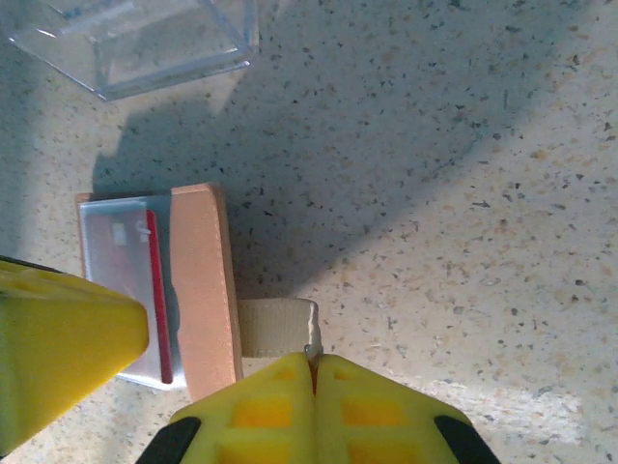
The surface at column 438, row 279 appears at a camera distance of 13.7 cm.
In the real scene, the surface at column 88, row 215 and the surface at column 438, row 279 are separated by 17.8 cm, point to point.
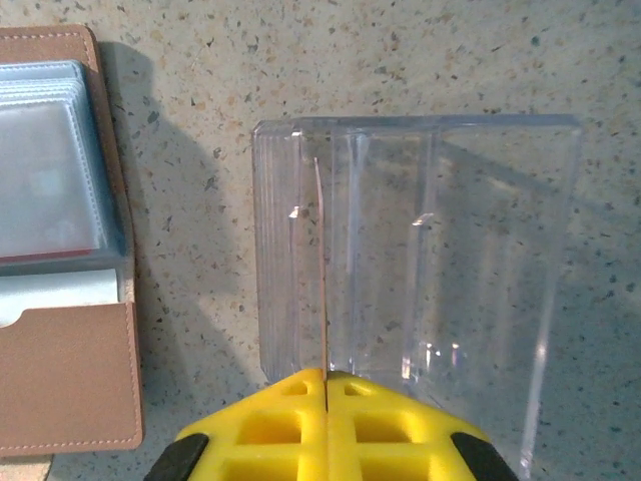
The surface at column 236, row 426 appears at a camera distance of 6.5 cm.
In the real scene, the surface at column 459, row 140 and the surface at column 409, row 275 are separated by 5.6 cm, point to point.
